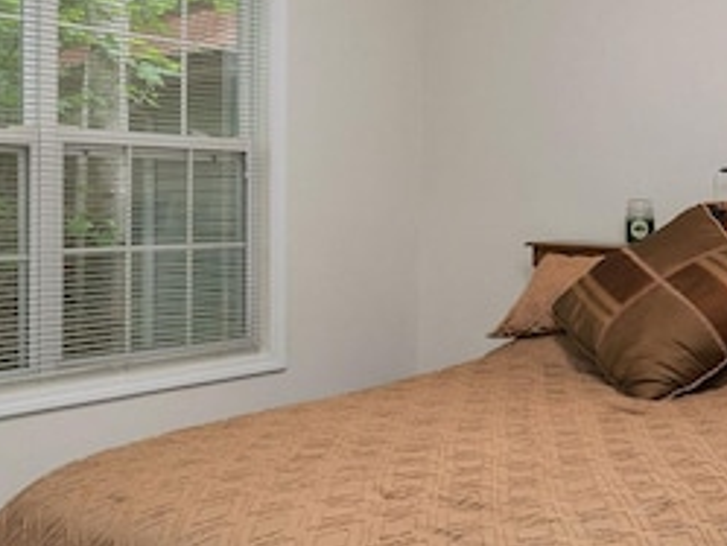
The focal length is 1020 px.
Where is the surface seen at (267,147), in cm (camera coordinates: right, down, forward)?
(-33, -45, 379)

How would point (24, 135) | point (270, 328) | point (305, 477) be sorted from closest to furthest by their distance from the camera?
point (305, 477) < point (24, 135) < point (270, 328)

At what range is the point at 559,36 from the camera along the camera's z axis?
3.77 m

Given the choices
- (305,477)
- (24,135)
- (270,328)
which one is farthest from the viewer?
(270,328)

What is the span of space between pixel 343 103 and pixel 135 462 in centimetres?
216

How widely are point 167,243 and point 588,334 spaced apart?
1553mm

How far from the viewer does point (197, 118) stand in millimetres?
3681

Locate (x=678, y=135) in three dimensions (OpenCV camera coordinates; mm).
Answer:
(1097, -478, 3428)

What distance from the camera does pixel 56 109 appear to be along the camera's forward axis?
3313 millimetres

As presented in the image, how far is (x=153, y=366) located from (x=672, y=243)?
178 centimetres

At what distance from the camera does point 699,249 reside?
9.08ft

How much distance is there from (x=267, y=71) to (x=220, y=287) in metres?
0.78

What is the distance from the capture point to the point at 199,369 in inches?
144

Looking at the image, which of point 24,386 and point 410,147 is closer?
point 24,386

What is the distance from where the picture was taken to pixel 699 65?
11.0 feet

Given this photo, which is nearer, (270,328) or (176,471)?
(176,471)

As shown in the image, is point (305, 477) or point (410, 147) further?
point (410, 147)

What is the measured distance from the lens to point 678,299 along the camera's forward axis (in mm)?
2637

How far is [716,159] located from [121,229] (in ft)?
6.49

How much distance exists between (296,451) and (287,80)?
198 centimetres

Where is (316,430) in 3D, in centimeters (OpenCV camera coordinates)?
(-9, 33, 229)

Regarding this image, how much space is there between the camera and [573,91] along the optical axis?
147 inches

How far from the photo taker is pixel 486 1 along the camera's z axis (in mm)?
4017
